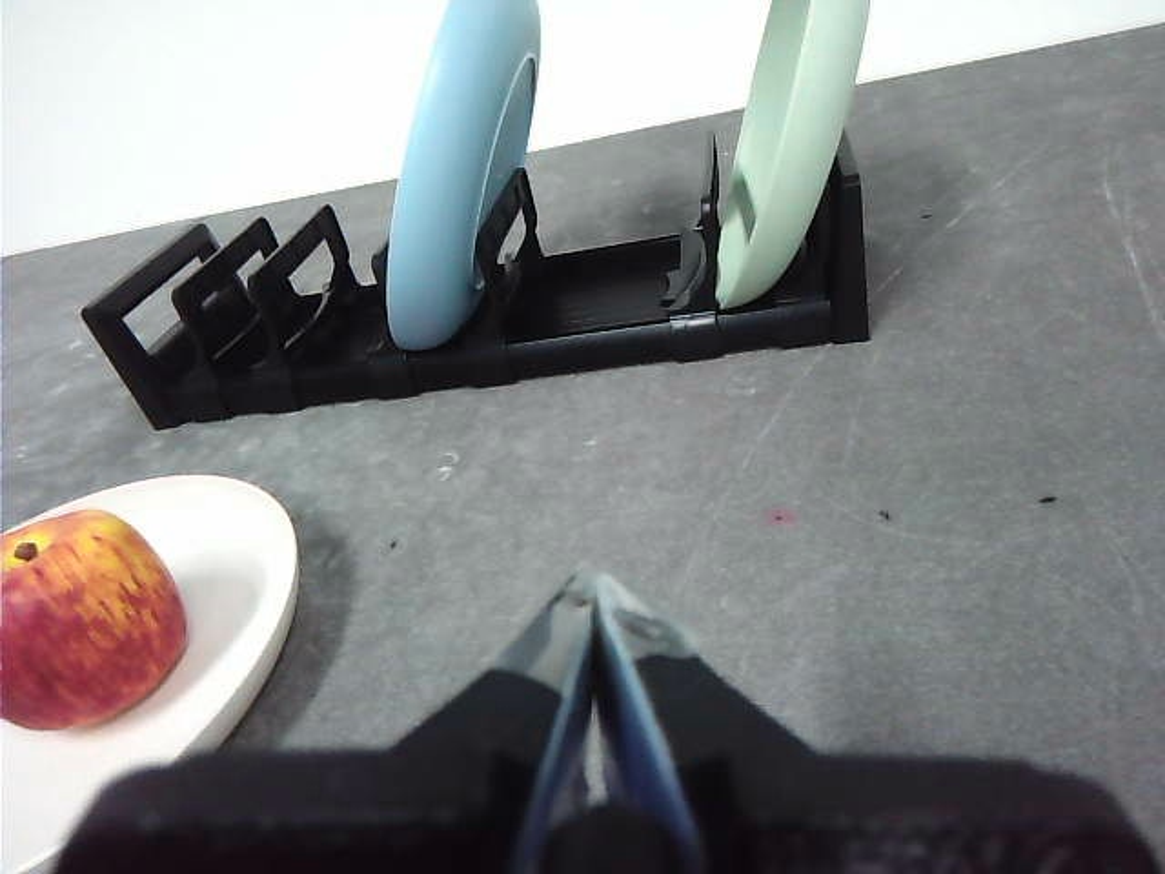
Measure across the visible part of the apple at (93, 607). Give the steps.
Physical span: about 7.3 cm
Endpoints: (93, 510), (93, 725)
Span in pixels = 725 - 510 = 215 px
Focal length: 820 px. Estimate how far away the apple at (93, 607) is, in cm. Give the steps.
Distance = focal length * physical span / span in pixels = 820 * 7.3 / 215 = 27.8 cm
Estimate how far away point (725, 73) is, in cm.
69.7
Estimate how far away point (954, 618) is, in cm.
25.0
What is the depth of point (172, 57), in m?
0.73
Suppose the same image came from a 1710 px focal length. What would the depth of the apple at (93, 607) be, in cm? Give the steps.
Distance = focal length * physical span / span in pixels = 1710 * 7.3 / 215 = 58.1 cm
